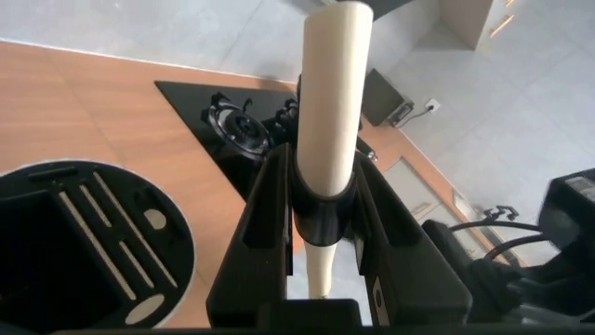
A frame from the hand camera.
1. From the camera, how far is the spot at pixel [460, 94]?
181.5 centimetres
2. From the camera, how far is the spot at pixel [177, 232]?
22.9 centimetres
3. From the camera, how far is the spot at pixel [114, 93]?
57.3 centimetres
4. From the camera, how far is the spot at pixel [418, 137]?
196.3 centimetres
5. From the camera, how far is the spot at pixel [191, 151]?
61.7 centimetres
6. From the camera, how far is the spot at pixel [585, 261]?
15.1 centimetres
